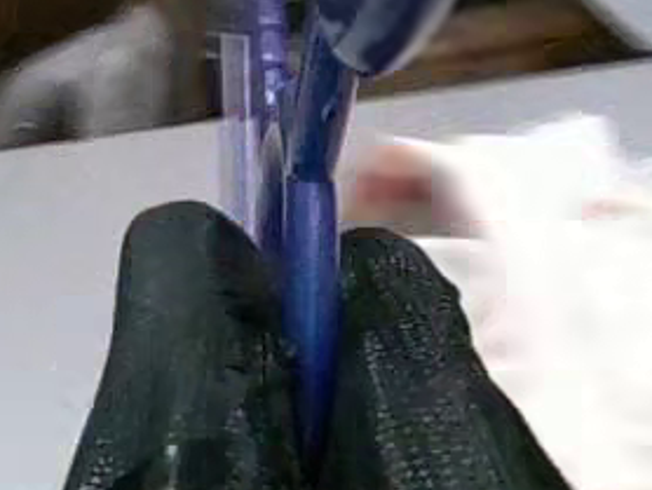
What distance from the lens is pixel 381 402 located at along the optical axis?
0.069 meters

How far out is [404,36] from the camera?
63 mm

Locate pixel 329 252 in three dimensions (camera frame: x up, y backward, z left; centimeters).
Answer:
(-0.1, -8.4, 0.0)

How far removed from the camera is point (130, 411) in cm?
6.6

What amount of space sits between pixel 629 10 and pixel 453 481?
88.9cm

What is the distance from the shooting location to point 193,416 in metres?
0.064

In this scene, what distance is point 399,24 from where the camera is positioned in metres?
0.062

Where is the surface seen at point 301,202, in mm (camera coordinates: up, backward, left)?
(4, -86, 2)

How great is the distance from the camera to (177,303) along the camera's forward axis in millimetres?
74

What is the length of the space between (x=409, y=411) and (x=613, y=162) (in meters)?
0.521

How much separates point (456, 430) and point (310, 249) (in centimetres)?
2.3

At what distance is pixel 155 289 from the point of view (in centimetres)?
7.7

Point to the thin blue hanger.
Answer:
[306,184]

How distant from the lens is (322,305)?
0.261 feet
